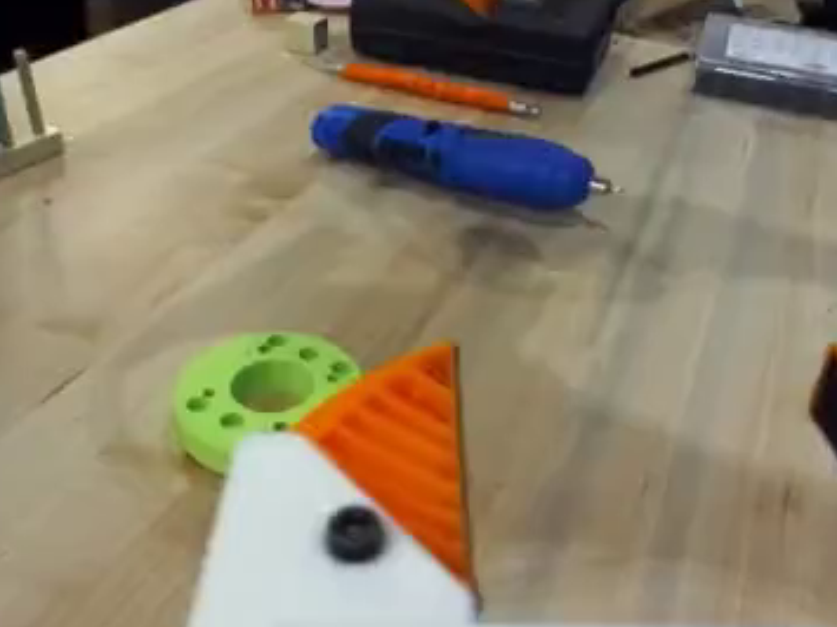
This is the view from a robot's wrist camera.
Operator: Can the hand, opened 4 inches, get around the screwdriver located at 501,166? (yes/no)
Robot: yes
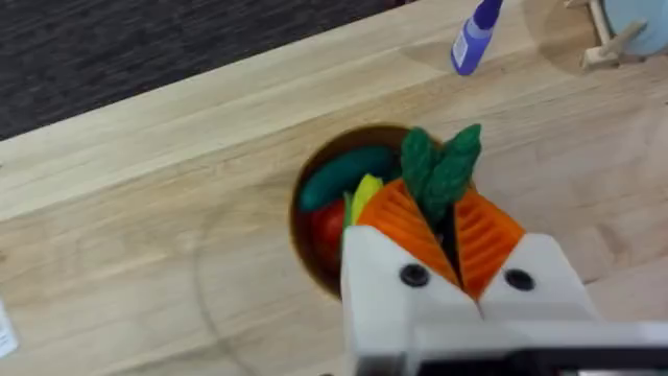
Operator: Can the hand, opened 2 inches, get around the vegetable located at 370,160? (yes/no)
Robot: yes
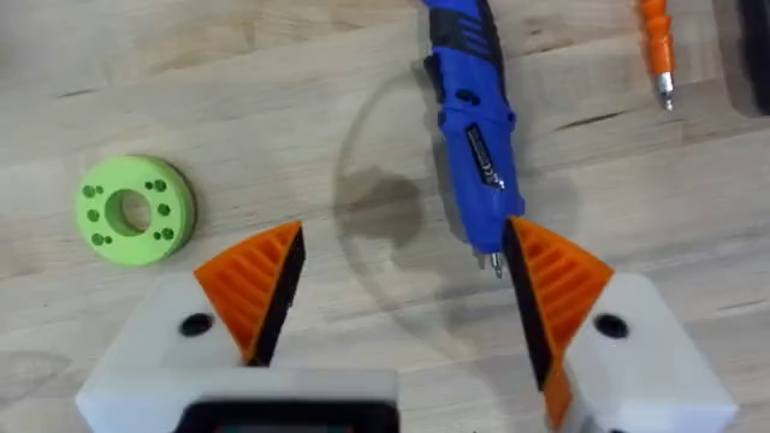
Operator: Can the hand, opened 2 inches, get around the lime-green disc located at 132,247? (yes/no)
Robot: no
